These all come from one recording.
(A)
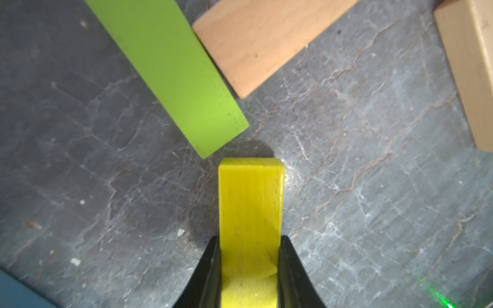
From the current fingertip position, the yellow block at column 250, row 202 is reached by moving 0.1 cm to the right, 3.4 cm up and 0.4 cm back.
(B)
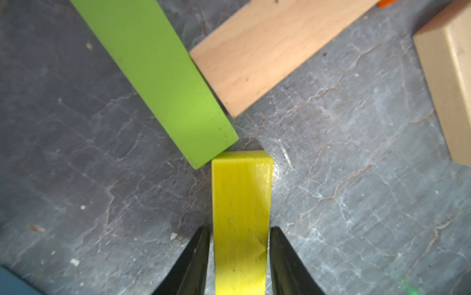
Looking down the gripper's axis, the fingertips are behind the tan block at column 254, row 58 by 1.2 cm.
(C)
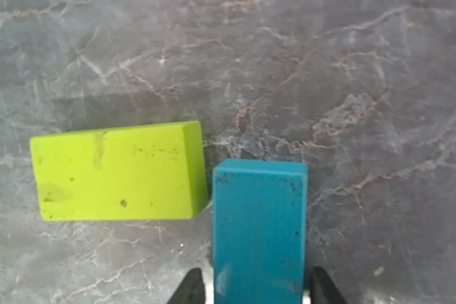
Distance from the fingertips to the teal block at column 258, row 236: 2.5 cm.
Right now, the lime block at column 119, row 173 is 6.2 cm from the gripper tips.
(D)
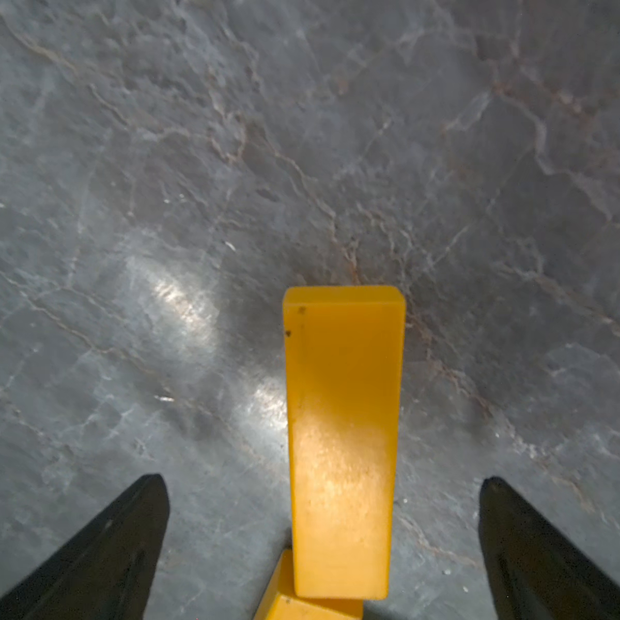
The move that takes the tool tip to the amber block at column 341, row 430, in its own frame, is 0.6 cm to the right, 1.9 cm up and 0.4 cm forward.
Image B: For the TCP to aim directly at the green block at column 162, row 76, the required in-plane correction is 2.9 cm to the left and 8.1 cm up.
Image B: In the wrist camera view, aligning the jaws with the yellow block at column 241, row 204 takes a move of 0.2 cm to the right and 2.8 cm up.
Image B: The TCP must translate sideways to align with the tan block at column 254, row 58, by 0.7 cm to the right.
